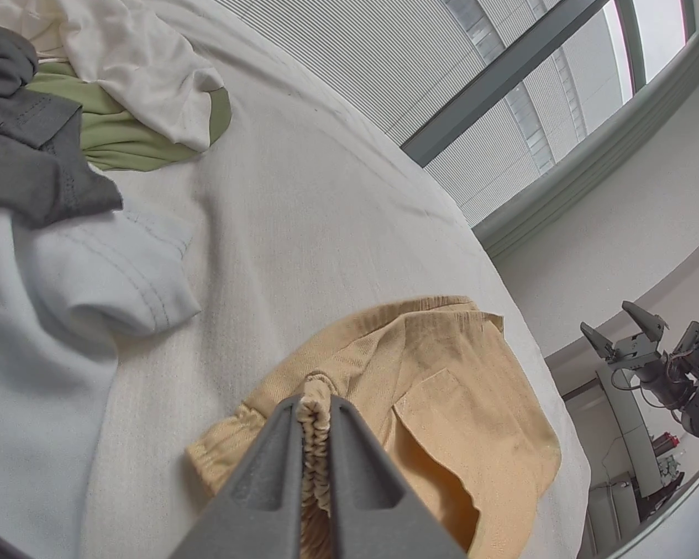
Input: i need the depth for the spot at (109,106)
Use mm.
Output: 115 millimetres.
Input: depth of the spot at (556,291)
Use mm.
Output: 1709 millimetres.
Input: Depth of the spot at (407,259) from the viewer? Use mm.
Output: 370 millimetres.
Input: Depth estimate for the spot at (125,430), please. Use mm.
Output: 76 millimetres.
Input: Checking: how far is the spot at (481,83) from my camera right now? Use mm.
Output: 1128 millimetres.
Input: What depth does the camera see the spot at (502,67) at? Use mm.
Output: 1062 millimetres.
Input: Estimate depth: the spot at (536,150). Use mm.
Output: 1514 millimetres.
